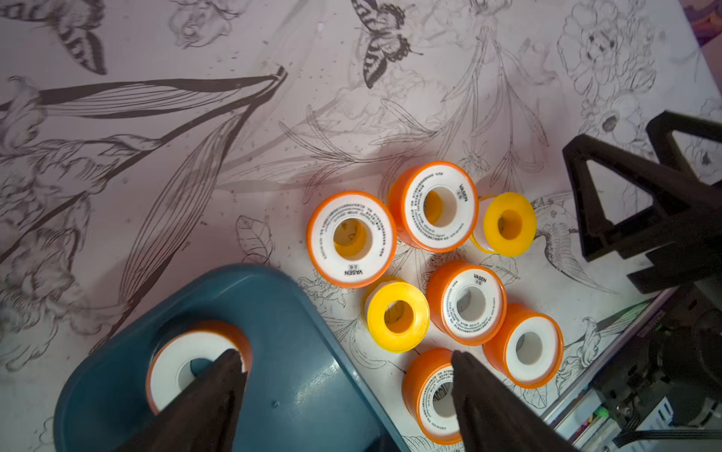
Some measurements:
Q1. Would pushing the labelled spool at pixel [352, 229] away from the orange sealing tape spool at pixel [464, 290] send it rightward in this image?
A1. no

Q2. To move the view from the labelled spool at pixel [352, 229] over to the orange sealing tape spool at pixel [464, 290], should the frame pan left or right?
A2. right

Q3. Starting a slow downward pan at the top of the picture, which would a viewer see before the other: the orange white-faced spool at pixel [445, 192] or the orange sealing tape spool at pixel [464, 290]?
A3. the orange white-faced spool

